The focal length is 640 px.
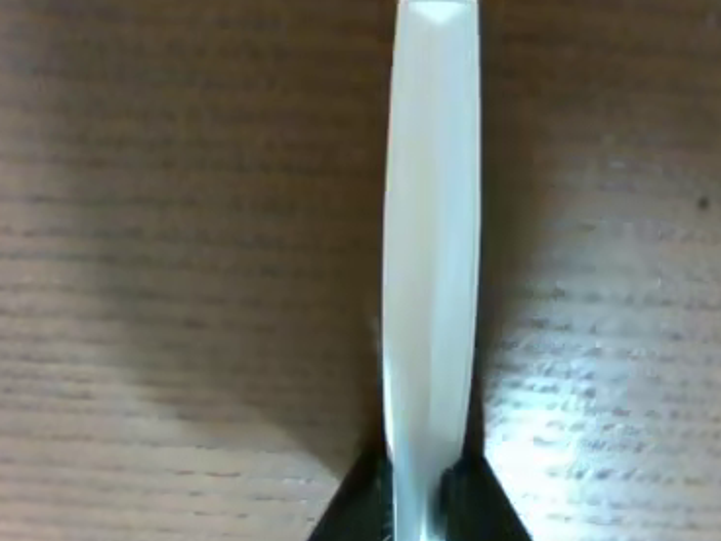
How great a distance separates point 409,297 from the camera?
8.0 cm

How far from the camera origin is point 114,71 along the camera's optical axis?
0.232 ft

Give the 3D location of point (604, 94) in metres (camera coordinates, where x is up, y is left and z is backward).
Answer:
(0.019, -0.027, -0.067)

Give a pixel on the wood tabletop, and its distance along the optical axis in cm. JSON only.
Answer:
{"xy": [40, 204], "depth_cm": 8.0}

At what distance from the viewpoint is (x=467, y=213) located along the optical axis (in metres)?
0.07

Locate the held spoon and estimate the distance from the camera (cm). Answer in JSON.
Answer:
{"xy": [438, 204], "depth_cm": 7.3}

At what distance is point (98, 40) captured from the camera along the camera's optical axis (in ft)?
0.23

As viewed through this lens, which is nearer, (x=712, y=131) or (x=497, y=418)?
(x=712, y=131)

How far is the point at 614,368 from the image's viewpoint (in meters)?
0.08

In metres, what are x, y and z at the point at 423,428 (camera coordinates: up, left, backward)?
(-0.022, -0.009, -0.088)

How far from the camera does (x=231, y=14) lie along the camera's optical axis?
0.07m

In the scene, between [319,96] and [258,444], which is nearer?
[319,96]

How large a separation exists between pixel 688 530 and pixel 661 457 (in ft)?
0.06

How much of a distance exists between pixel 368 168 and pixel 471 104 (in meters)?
0.01

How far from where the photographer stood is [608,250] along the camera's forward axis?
75mm

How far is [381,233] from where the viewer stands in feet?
0.25

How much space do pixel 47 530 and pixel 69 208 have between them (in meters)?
0.06
